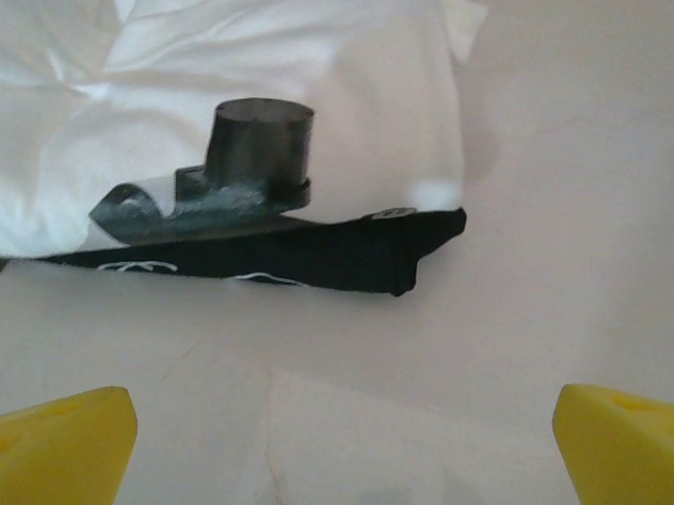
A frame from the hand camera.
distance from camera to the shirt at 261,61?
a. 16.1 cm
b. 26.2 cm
a

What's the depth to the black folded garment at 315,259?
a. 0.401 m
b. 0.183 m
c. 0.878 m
b

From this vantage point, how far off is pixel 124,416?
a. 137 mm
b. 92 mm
b

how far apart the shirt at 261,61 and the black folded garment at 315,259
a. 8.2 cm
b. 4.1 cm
a

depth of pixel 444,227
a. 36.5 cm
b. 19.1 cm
b

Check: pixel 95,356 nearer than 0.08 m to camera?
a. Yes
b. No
b

